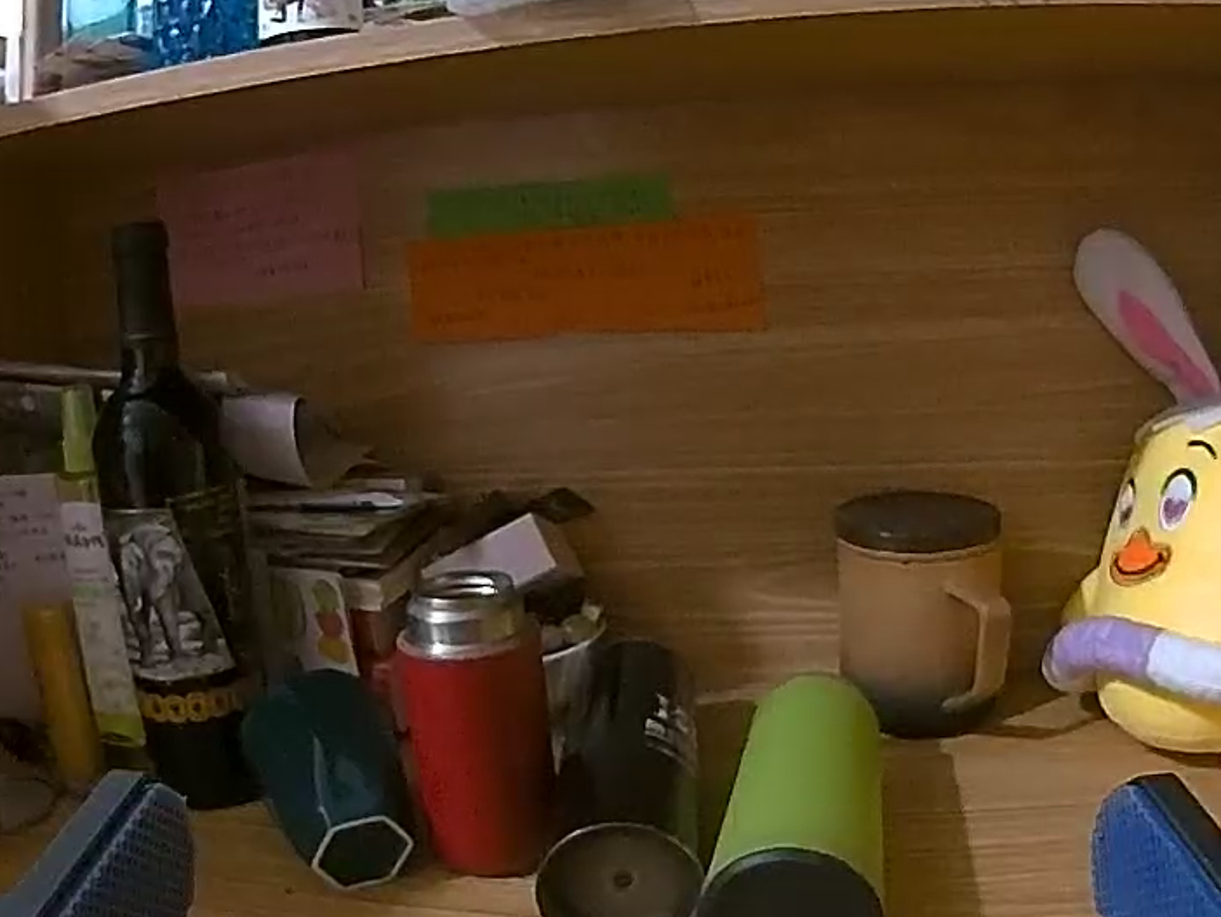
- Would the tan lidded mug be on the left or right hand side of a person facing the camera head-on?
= left
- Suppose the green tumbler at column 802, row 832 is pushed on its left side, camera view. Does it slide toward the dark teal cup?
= no
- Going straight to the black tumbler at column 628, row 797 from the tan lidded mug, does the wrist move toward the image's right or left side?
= left
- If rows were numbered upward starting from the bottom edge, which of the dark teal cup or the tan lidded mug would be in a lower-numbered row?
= the dark teal cup
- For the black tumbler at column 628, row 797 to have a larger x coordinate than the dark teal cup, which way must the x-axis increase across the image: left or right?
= right
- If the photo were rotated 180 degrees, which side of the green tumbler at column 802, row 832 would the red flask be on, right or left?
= right
